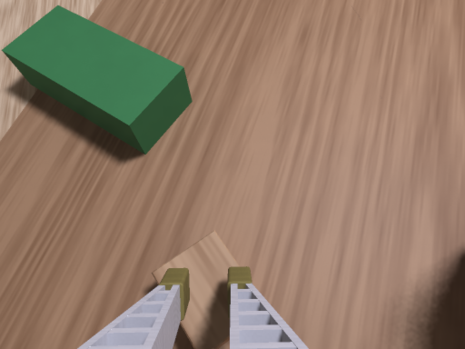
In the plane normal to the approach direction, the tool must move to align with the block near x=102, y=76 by 72 millimeters left and 109 millimeters up.
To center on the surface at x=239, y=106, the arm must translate right.
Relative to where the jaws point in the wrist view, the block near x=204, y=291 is 7 millimeters down.
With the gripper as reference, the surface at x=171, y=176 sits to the left.
